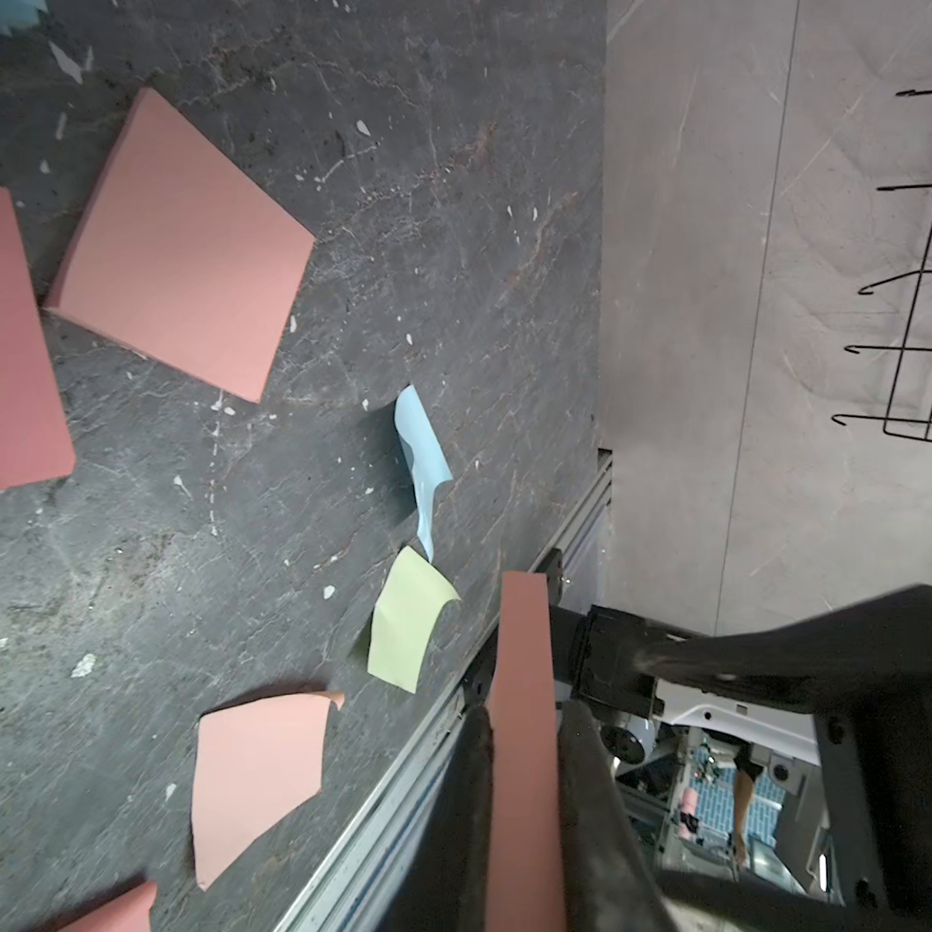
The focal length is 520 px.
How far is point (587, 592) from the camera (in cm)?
72.9
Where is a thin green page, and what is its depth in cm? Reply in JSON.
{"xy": [418, 590], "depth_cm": 35.6}
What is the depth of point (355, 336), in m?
0.273
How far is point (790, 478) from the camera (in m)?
0.677
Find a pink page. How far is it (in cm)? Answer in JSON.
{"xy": [185, 260], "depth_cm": 18.6}
